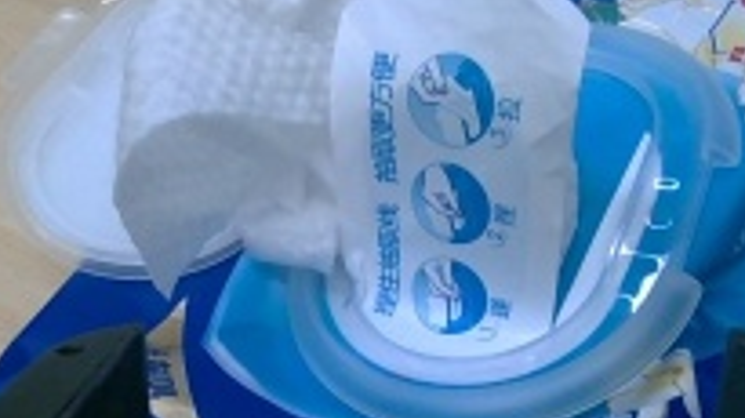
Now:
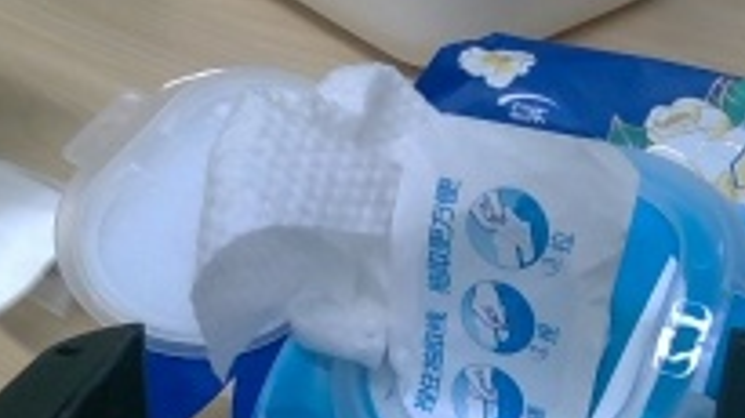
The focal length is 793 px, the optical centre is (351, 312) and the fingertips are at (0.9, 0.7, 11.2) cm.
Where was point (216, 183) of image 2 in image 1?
[131, 77]
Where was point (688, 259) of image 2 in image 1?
[664, 133]
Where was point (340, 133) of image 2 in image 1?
[270, 20]
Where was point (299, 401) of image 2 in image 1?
[254, 317]
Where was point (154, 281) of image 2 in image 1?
[94, 203]
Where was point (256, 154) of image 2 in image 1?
[173, 43]
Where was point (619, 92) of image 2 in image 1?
out of view
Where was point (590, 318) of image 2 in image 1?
[547, 192]
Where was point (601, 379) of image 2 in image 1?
[570, 266]
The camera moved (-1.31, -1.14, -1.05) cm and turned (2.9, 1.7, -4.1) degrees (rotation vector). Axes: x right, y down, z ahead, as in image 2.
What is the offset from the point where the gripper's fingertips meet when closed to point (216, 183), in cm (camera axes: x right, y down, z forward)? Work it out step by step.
Match in image 1: (131, 77)
Lens distortion: small
With the camera's turn undone = (131, 77) rotated by (-2.9, -1.7, 4.1) degrees = (125, 102)
Shift in x = 125 - 216 = -91 px
Pixels from centre = 125 - 351 = -226 px
Depth = (focal length × move right - pixels from centre × move ahead) / shift = (793 × (-1.31) - (-226) × (-1.05)) / (-91) = (-1038.83 - 237.3) / (-91) = -1276.13 / (-91) = 14.0 cm
Right of the camera = (x - centre x) × depth / focal length = (216 - 351) × 14.0 / 793 = -2.4 cm
Down from the camera = (y - centre y) × depth / focal length = (183 - 312) × 14.0 / 793 = -2.3 cm
Offset = (right, down, depth) - fingertips = (-2.4, -2.3, 14.0) - (0.9, 0.7, 11.2) = (-3.3, -3.0, 2.8) cm
Between the fingers? no
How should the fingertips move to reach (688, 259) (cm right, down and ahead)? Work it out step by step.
Match in image 1: (664, 133)
Lens distortion: small
With the camera's turn undone = (664, 133) rotated by (-2.9, -1.7, 4.1) degrees = (645, 198)
Shift in y = 198 - 259 = -61 px
Pixels from centre = 198 - 312 = -114 px
Depth = (focal length × move down - pixels from centre × move ahead) / shift = (793 × (-1.14) - (-114) × (-1.05)) / (-61) = (-904.02 - 119.7) / (-61) = -1023.72 / (-61) = 16.8 cm
Right of the camera = (x - centre x) × depth / focal length = (688 - 351) × 16.8 / 793 = 7.1 cm
Down from the camera = (y - centre y) × depth / focal length = (259 - 312) × 16.8 / 793 = -1.1 cm
Offset = (right, down, depth) - fingertips = (7.1, -1.1, 16.8) - (0.9, 0.7, 11.2) = (6.2, -1.8, 5.6) cm
Between the fingers? no
